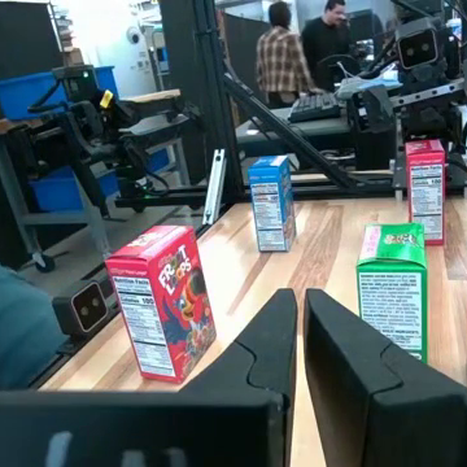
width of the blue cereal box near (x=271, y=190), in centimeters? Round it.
6cm
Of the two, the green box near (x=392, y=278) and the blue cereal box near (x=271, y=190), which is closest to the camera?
The green box
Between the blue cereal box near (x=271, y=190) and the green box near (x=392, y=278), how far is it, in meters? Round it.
0.31m
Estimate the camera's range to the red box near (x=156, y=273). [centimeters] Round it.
33cm
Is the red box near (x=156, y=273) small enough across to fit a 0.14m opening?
Yes
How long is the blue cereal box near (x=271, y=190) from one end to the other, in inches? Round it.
5in
